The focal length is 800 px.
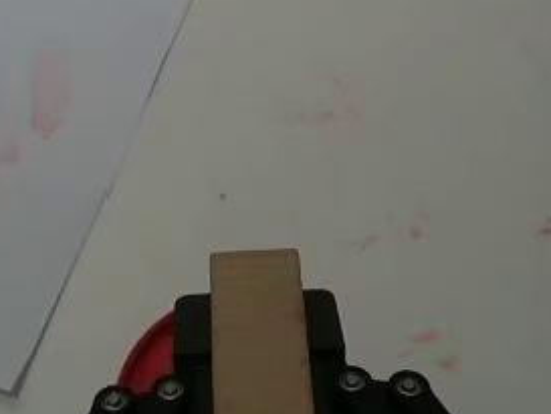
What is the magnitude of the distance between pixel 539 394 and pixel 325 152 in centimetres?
9.9

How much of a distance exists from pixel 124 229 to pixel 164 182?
0.069ft

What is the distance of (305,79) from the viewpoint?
0.943 ft

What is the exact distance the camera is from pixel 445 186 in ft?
0.873

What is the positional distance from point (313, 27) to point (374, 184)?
7.1 cm

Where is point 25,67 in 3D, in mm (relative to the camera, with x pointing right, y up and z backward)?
(-93, 52, -287)

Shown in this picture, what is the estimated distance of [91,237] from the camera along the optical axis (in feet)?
0.837

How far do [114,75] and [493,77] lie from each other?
0.454 ft

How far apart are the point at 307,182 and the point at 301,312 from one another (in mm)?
111

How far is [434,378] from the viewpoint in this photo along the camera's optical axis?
0.771ft

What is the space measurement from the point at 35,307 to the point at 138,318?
0.104ft

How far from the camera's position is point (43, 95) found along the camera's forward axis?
0.281 metres

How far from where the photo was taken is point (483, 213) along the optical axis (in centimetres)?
26.2

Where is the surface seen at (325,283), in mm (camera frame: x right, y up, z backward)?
(15, -23, -249)

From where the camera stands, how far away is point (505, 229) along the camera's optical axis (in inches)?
10.19

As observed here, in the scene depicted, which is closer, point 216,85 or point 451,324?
point 451,324

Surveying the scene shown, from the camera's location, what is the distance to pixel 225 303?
0.522 feet

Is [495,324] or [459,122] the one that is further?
[459,122]

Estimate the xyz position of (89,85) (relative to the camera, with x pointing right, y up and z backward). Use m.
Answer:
(-0.068, 0.044, -0.284)

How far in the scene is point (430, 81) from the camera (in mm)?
288
